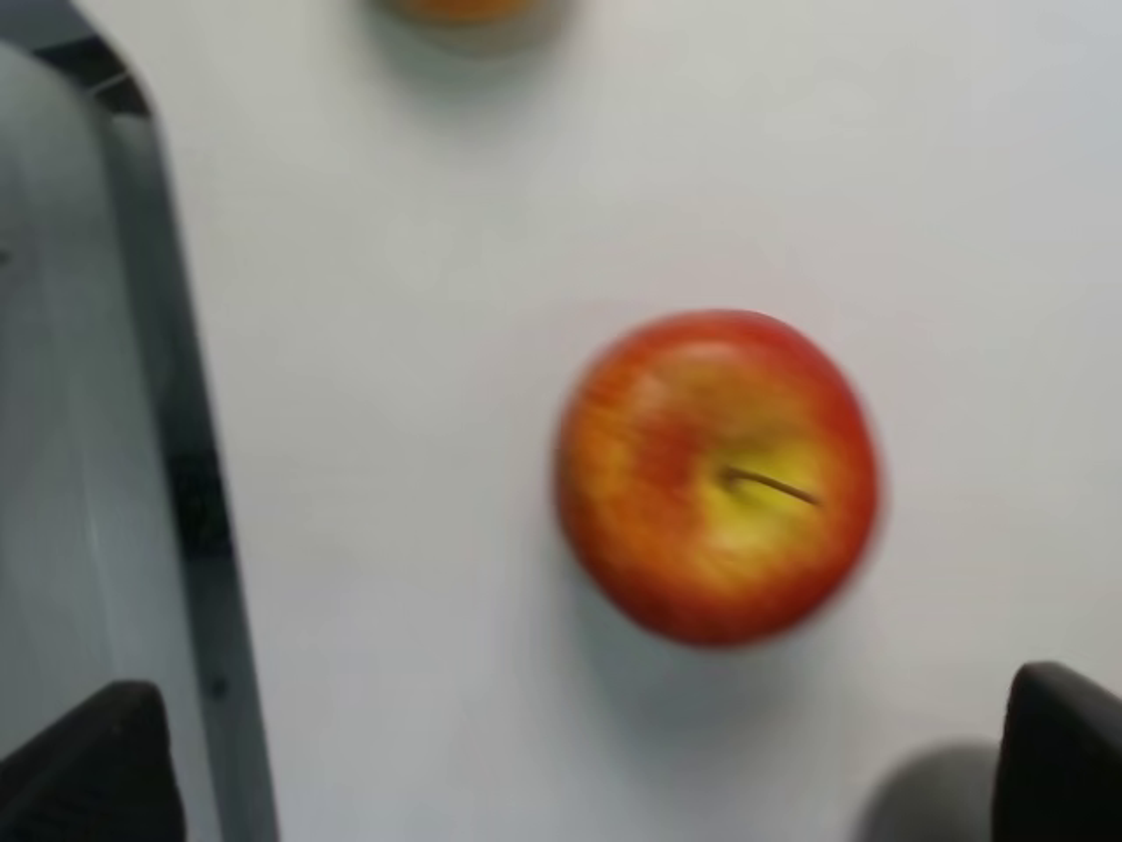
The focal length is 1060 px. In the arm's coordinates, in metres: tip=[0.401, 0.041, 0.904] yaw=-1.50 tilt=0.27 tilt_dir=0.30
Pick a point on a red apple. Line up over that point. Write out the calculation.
Red apple: at (719, 476)
Spot straight below the gripper: (591, 490)
Offset right in the image ≈ 0.027 m
Offset up in the image ≈ 0.005 m
Image right, in the arm's axes = (cos(yaw), sin(yaw)) = (cos(-1.50), sin(-1.50)) = (0.071, -0.997)
Image up, in the arm's axes = (-sin(yaw), cos(yaw)) = (0.997, 0.071)
Move = offset right × image right + offset up × image up = 0.027 × (0.071, -0.997) + 0.005 × (0.997, 0.071) = (0.007, -0.027) m
Target = tip + move = (0.401, 0.041) + (0.007, -0.027) = (0.408, 0.014) m
Distance to move = √(0.007² + (-0.027)²) = 0.028 m
Lined up before the move (within 0.02 m)? 0.028 ≥ 0.02, so no
